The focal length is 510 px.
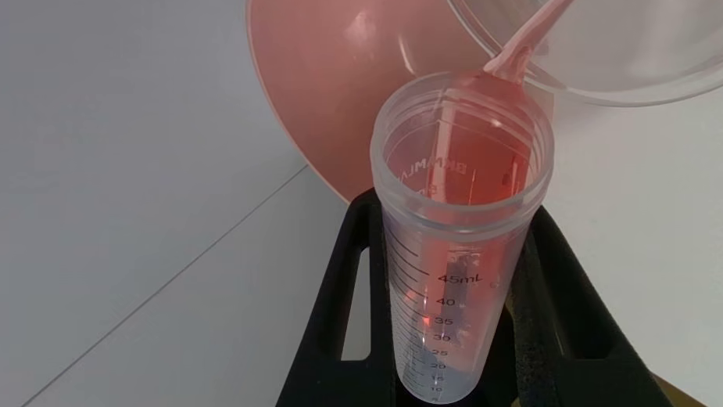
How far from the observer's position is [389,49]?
268 millimetres

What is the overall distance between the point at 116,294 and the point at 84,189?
0.087m

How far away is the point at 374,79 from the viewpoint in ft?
0.917

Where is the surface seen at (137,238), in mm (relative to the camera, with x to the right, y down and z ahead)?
(-145, 23, 340)

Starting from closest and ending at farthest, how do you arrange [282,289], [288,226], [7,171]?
[7,171] < [288,226] < [282,289]

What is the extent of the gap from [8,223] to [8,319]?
64 mm

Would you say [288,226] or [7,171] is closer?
[7,171]

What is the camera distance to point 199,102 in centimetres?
32.6

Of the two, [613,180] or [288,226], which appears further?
[288,226]

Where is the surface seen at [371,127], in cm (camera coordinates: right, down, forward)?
(0.7, -4.3, 29.0)

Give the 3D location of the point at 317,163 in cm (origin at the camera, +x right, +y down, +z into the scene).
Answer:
(-2.3, -2.2, 28.3)

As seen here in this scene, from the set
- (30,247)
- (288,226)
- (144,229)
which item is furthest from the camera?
(288,226)

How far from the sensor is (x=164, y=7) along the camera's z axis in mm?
277

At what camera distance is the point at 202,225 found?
38.1 cm

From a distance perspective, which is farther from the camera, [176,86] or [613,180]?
[176,86]

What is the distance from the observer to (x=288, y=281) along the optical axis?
0.507 m

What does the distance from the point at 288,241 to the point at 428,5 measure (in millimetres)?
286

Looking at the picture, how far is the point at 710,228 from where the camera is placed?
0.748 feet

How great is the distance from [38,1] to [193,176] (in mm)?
142

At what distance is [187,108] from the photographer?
0.322 m

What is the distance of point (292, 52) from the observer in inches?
10.34

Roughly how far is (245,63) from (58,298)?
0.184 meters

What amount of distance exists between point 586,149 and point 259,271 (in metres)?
0.310
